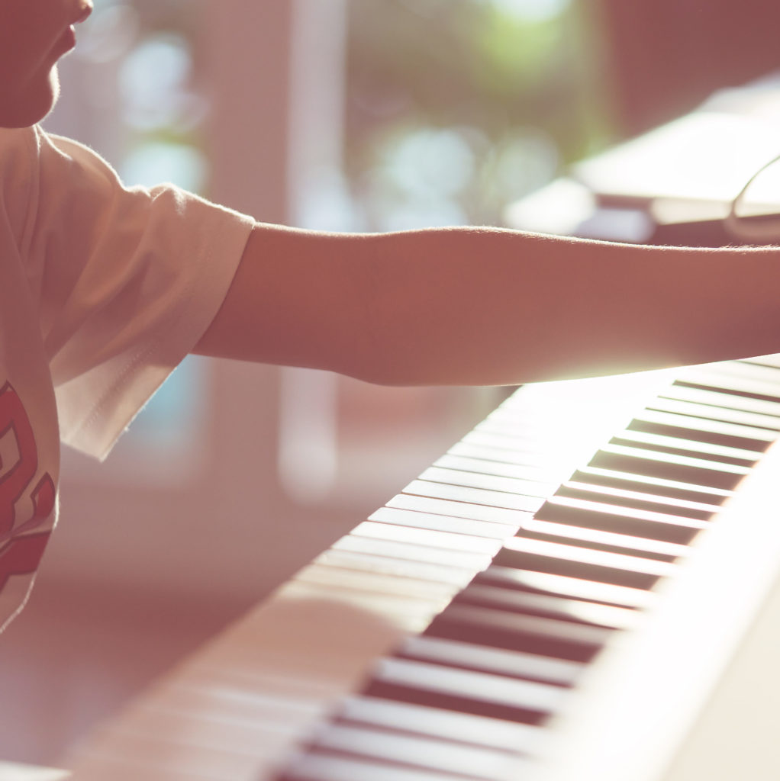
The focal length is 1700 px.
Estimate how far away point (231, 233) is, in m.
1.173
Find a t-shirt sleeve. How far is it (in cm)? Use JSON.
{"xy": [119, 284], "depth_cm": 116.5}
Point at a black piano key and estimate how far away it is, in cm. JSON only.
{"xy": [464, 691], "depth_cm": 74.8}
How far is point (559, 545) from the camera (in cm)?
90.5
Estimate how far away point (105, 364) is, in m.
1.230
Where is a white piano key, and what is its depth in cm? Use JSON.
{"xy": [443, 724], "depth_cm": 71.9}
